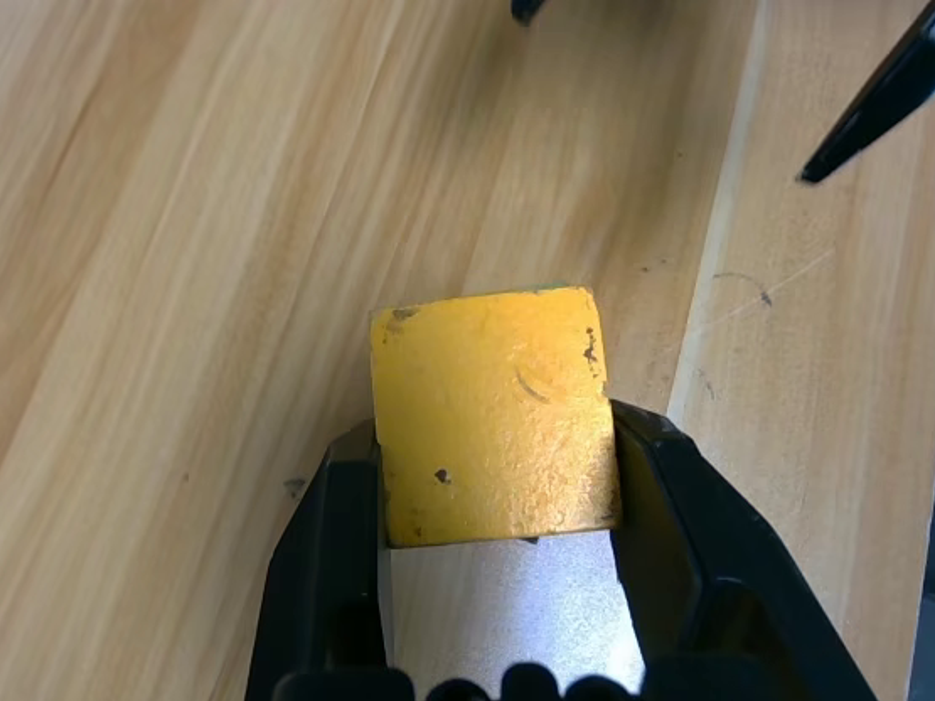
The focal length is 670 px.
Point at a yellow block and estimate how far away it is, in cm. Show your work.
Pixel: (492, 408)
Edges: (481, 297), (506, 539)
Size in pixels = √((506 − 481)² + (539 − 297)²) = 243 px
Actual size ≈ 4.1 cm
Distance from the camera = focal length × actual size / size in pixels = 670 × 4.1 / 243 = 11.3 cm
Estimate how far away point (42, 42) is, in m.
0.262
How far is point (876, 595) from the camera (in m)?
0.212
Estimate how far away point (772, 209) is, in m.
0.240
